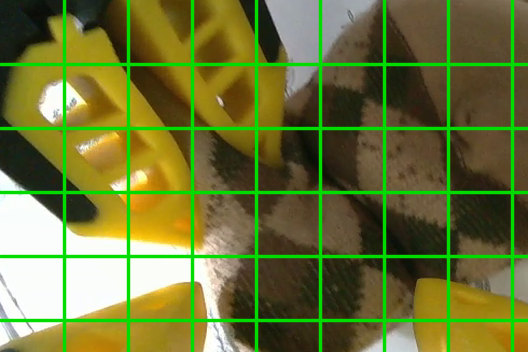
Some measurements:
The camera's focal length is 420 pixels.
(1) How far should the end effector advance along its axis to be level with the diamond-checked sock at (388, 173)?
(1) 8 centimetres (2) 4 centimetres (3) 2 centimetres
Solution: (3)
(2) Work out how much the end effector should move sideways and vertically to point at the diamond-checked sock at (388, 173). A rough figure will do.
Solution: 2 centimetres to the right, 2 centimetres up
